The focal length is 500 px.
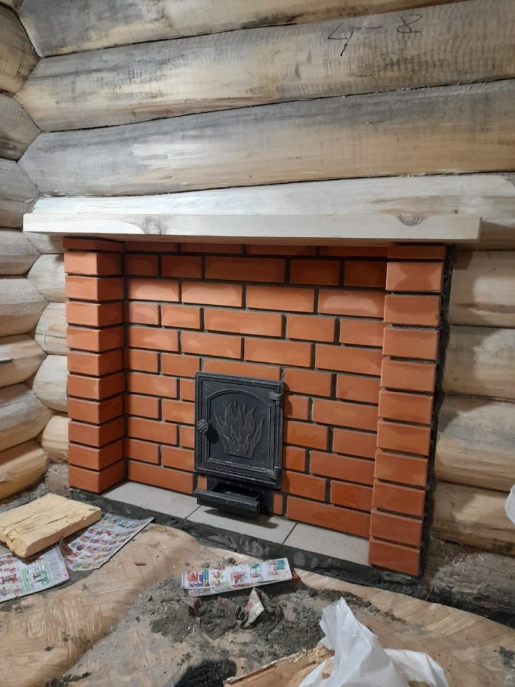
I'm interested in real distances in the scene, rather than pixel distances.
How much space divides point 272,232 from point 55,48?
1.36m

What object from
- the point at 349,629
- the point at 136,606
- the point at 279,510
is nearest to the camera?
the point at 349,629

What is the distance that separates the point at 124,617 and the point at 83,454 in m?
0.84

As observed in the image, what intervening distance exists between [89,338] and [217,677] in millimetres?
1446

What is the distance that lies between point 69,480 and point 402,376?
171 cm

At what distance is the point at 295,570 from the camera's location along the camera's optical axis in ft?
6.37

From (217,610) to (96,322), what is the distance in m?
1.29

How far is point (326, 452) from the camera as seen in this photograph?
6.73 ft

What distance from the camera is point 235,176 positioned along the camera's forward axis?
6.30ft

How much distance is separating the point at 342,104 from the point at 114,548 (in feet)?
6.34

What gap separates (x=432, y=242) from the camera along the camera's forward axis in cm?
162

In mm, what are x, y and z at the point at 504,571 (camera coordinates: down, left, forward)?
(806, -872, 1749)

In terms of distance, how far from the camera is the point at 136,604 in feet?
5.90

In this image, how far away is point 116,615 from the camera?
5.69 ft

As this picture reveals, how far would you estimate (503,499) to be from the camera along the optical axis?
174cm

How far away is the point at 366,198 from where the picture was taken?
5.70 feet

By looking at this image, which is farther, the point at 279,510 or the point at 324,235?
the point at 279,510

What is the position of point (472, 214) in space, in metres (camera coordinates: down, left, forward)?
(-0.40, -0.67, 1.53)

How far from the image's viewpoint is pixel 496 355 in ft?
5.57

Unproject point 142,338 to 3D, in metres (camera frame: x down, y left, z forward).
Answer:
(-0.02, 0.55, 2.37)

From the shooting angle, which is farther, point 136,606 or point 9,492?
point 9,492

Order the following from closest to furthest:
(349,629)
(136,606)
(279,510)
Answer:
(349,629)
(136,606)
(279,510)

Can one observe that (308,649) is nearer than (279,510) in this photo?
Yes
